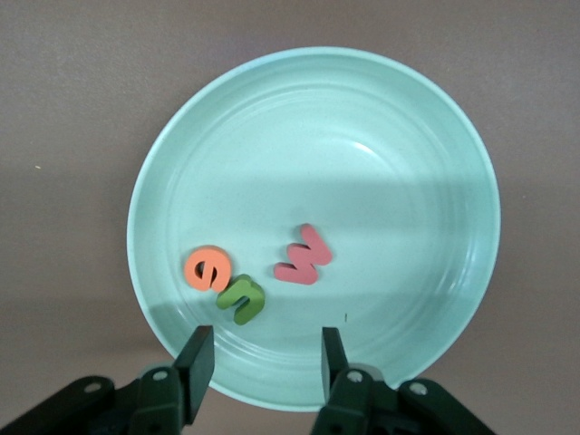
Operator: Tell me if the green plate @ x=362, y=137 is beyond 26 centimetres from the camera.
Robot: No.
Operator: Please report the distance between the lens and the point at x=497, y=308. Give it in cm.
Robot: 23.4 centimetres.
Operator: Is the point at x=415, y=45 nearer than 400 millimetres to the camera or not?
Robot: Yes.
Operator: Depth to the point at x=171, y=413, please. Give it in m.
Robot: 0.092 metres.
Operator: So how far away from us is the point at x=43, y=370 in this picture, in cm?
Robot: 20.8 centimetres.
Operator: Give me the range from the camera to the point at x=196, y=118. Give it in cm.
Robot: 16.7 centimetres.
